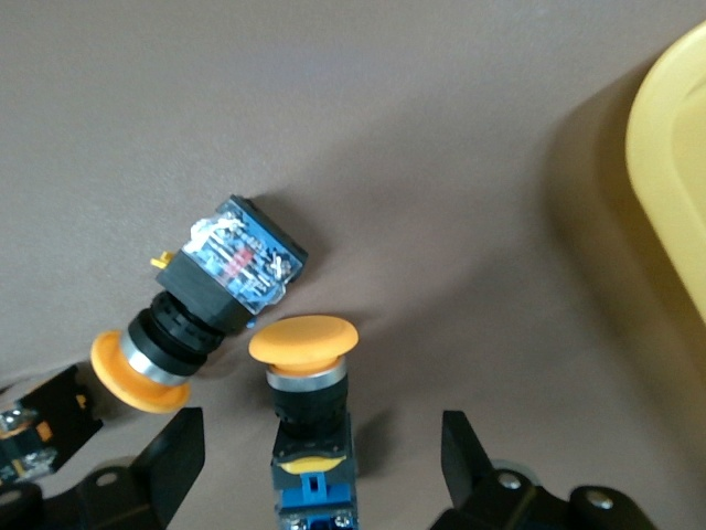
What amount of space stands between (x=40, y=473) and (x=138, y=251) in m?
0.083

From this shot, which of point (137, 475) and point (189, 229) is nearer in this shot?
point (137, 475)

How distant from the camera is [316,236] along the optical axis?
169 mm

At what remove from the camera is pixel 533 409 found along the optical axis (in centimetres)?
18.3

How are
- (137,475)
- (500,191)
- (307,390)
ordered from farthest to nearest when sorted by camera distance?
(500,191) → (307,390) → (137,475)

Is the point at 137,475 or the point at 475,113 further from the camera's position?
the point at 475,113

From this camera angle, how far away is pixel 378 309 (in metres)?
0.175

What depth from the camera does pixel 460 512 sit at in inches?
3.50

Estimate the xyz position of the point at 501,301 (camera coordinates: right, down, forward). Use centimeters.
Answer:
(6.0, 1.4, 17.5)

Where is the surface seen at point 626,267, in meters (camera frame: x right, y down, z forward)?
(0.110, 0.000, 0.172)

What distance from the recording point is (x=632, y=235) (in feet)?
0.559

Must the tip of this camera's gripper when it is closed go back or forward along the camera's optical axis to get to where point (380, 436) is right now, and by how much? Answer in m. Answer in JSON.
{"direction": "forward", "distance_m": 0.020}

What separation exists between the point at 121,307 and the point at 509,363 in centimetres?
16.1

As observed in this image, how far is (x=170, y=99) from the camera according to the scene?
159mm

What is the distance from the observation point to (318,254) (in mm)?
171

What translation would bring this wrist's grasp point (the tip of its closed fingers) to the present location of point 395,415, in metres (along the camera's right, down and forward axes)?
(0.028, 0.004, 0.019)

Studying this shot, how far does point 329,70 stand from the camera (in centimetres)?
15.9

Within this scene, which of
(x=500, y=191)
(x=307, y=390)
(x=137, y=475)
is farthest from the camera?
(x=500, y=191)

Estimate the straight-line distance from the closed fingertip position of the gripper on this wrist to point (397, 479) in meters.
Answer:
0.050

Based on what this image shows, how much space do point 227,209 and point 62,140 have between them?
0.256ft

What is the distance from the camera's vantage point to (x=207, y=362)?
0.578ft

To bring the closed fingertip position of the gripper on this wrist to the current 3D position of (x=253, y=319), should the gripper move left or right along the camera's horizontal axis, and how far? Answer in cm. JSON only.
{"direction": "left", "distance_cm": 2.6}

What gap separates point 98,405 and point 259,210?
0.107 meters

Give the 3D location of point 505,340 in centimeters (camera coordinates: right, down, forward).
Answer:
(6.3, 3.1, 17.8)

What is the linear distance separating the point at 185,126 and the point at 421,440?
6.30 inches

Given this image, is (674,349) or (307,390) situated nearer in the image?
(307,390)
